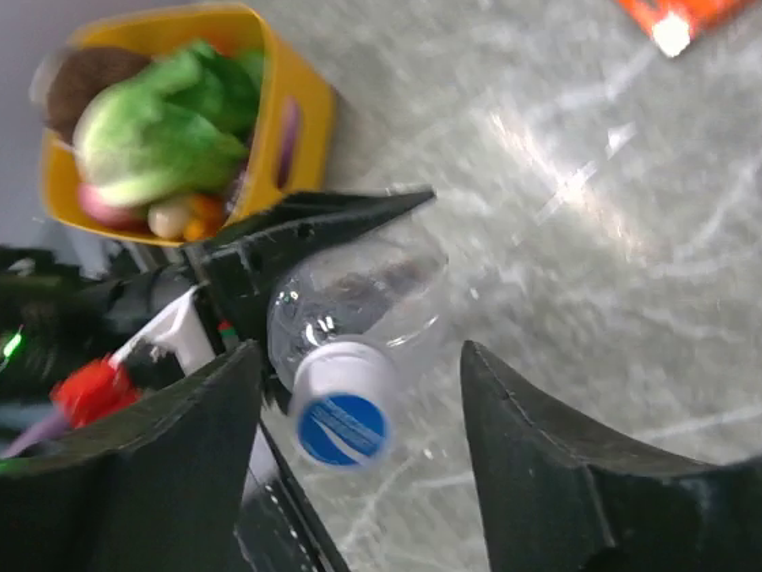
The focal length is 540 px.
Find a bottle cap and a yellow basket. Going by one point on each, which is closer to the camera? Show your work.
Bottle cap: pixel (349, 386), depth ~ 14.7 cm
Yellow basket: pixel (234, 29), depth ~ 47.7 cm
Depths: 14.7 < 47.7
Answer: bottle cap
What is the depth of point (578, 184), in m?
0.415
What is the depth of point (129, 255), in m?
0.676
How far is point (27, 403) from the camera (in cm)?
21.0
